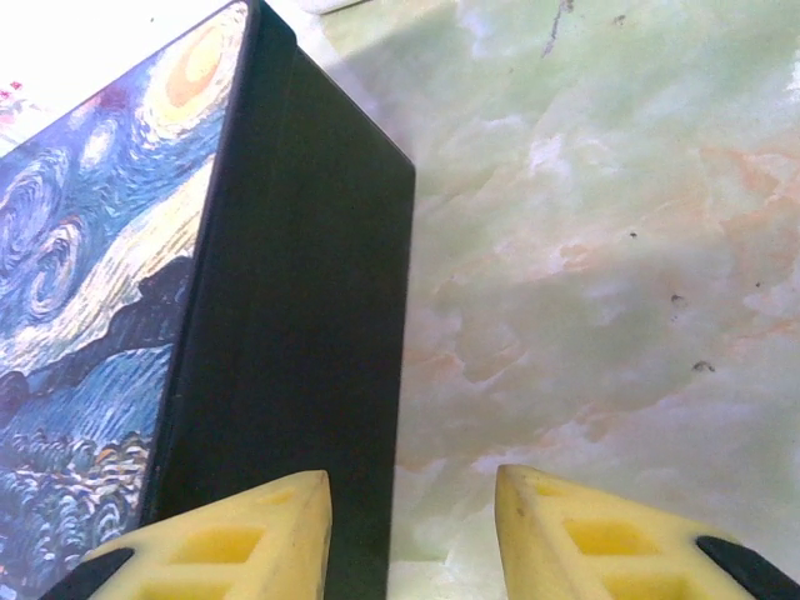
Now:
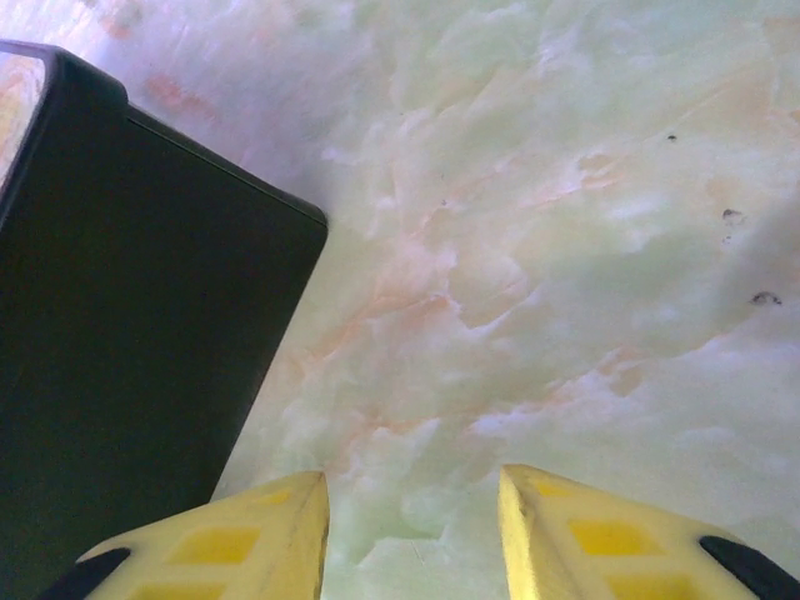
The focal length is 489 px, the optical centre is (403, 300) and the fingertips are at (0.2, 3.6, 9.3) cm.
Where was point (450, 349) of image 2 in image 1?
[456, 399]
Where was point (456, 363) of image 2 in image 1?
[461, 411]
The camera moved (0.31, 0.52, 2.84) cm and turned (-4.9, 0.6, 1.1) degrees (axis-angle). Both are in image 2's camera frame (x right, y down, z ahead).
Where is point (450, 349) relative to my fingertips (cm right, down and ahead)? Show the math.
In image 1: (456, 399)
Lens distortion: small
With the camera's turn undone = (456, 399) rotated by (4.9, -0.6, -1.1) degrees = (452, 355)
Parallax in y = 355 - 349 = 6 px, too small to triangulate
Depth by eye: about 13.0 cm
Right of the camera = (x - centre x) * depth / focal length = (450 - 403) * 13.0 / 489 = 1.2 cm
Down from the camera = (y - centre y) * depth / focal length = (349 - 300) * 13.0 / 489 = 1.3 cm
From the fingertips = (right, down, depth) - fingertips = (1.2, 1.3, 13.0) - (0.2, 3.6, 9.3) = (1.0, -2.3, 3.7) cm
If I closed now, would that point be between the fingertips? no
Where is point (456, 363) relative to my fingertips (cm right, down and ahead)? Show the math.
In image 1: (461, 411)
Lens distortion: small
With the camera's turn undone = (461, 411) rotated by (4.9, -0.6, -1.1) degrees = (457, 367)
Parallax in y = 367 - 363 = 4 px, too small to triangulate
Depth by eye: about 12.8 cm
Right of the camera = (x - centre x) * depth / focal length = (456 - 403) * 12.8 / 489 = 1.4 cm
Down from the camera = (y - centre y) * depth / focal length = (363 - 300) * 12.8 / 489 = 1.6 cm
From the fingertips = (right, down, depth) - fingertips = (1.4, 1.6, 12.8) - (0.2, 3.6, 9.3) = (1.2, -2.0, 3.5) cm
If I closed now, would that point be between the fingertips? no
